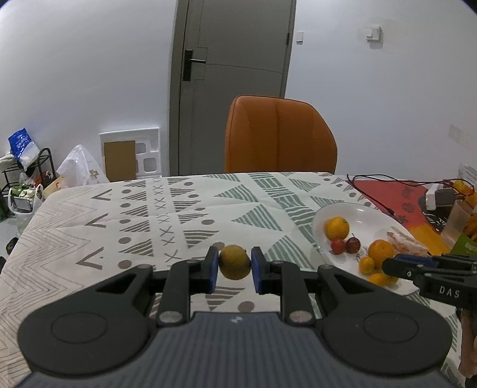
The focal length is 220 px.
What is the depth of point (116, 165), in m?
1.446
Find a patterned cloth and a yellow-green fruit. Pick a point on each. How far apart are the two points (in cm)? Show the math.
Patterned cloth: at (88, 233), depth: about 27.8 cm
Yellow-green fruit: at (234, 261), depth: about 13.2 cm
Gap in the image plane: about 22.1 cm
Depth gap = 27.8 - 13.2 = 14.6 cm
Distance = sqrt(gap in the image plane^2 + depth gap^2) = sqrt(22.1^2 + 14.6^2) = 26.5 cm
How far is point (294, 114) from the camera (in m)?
0.772
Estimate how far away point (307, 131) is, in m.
0.792
